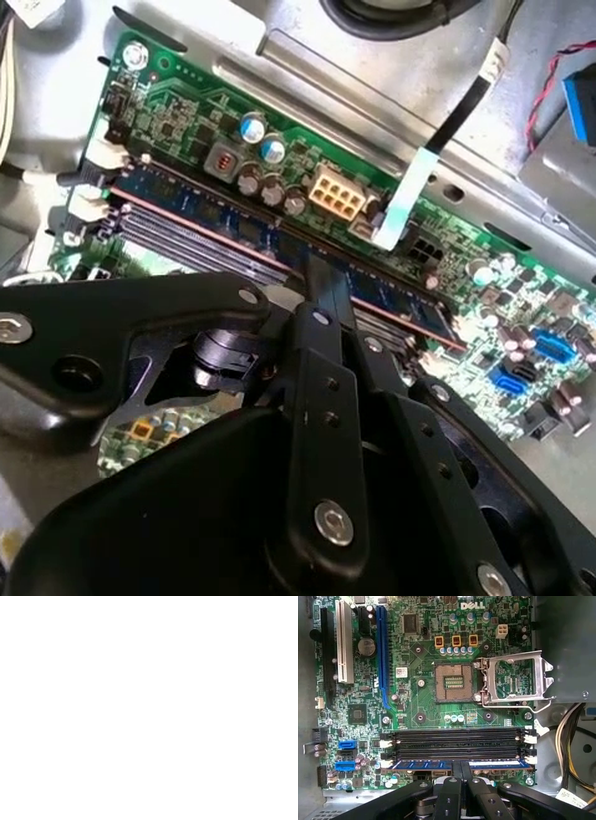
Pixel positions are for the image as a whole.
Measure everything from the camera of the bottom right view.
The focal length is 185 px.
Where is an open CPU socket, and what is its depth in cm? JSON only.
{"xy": [454, 682], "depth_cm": 20.1}
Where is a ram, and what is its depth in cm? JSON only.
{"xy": [437, 764], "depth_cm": 18.4}
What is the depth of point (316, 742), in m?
0.202
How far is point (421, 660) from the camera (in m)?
0.203
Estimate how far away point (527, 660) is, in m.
0.198
